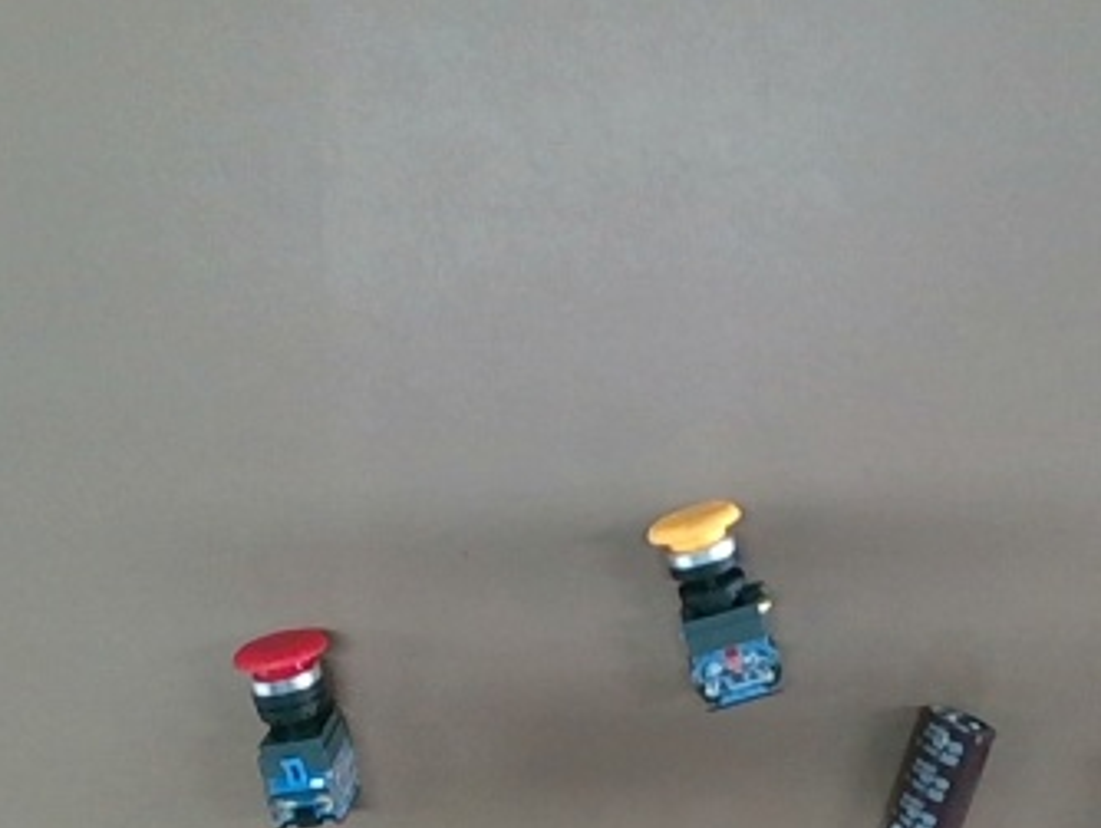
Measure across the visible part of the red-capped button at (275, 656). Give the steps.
Physical size: about 3.6 cm
Opposite edges: (235, 656), (321, 656)
Size in the image = 321 - 235 = 86 px
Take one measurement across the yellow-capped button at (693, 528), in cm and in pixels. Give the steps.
Physical size: about 3.9 cm
Opposite edges: (648, 540), (740, 517)
Size in the image = sqrt((740 - 648)^2 + (540 - 517)^2) = 95 px
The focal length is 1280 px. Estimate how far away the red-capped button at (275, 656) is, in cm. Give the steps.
Depth = focal length * physical size / size in the image = 1280 * 3.6 / 86 = 53.6 cm
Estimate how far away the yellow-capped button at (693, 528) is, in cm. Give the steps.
Depth = focal length * physical size / size in the image = 1280 * 3.9 / 95 = 52.5 cm
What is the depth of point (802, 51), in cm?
50.6
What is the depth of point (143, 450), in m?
0.537
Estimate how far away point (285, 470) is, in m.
0.538
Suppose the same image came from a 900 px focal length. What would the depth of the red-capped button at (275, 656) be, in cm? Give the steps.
Depth = focal length * physical size / size in the image = 900 * 3.6 / 86 = 37.7 cm
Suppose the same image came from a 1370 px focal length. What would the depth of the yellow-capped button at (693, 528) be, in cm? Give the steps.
Depth = focal length * physical size / size in the image = 1370 * 3.9 / 95 = 56.2 cm
